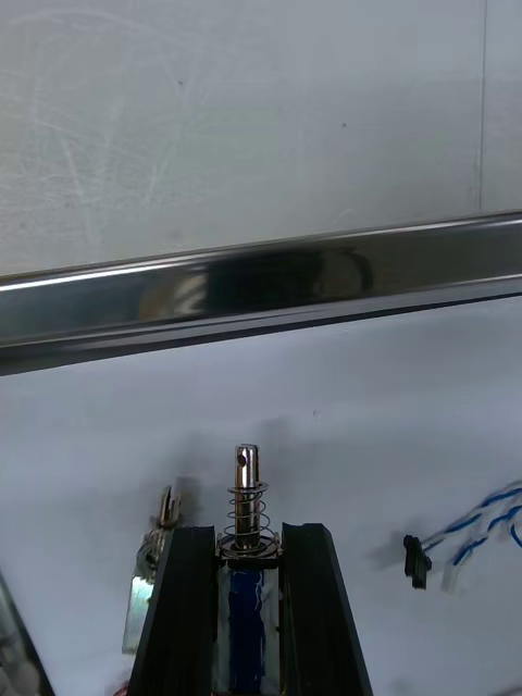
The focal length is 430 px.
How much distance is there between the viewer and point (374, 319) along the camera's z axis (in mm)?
110

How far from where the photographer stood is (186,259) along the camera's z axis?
0.075 m

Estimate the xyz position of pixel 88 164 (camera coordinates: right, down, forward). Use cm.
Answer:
(-3.7, -4.0, 9.7)

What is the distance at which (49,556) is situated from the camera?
127 mm

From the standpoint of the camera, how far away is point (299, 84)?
0.094 m

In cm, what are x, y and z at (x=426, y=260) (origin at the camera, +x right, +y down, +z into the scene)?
(3.2, -1.4, 7.7)

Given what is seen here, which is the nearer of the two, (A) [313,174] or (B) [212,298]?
(B) [212,298]

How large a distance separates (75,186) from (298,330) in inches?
2.50

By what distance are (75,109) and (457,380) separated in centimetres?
11.6

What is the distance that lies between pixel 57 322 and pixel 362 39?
8.8cm

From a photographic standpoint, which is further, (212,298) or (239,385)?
(239,385)

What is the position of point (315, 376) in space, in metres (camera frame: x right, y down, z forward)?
(0.017, 0.010, 0.114)

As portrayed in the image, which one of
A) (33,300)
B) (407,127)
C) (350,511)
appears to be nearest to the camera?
(33,300)

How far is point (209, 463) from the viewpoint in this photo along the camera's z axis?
0.121 meters

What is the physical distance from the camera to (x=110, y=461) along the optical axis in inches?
4.68

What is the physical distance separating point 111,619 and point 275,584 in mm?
76

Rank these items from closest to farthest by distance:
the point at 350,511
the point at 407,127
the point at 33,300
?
1. the point at 33,300
2. the point at 407,127
3. the point at 350,511

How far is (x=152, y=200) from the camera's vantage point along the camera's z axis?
0.100 m

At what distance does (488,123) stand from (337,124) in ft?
0.117

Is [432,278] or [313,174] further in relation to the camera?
[313,174]

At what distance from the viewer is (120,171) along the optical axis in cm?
9.8

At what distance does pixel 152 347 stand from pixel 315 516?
0.231 ft

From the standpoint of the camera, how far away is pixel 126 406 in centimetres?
11.4
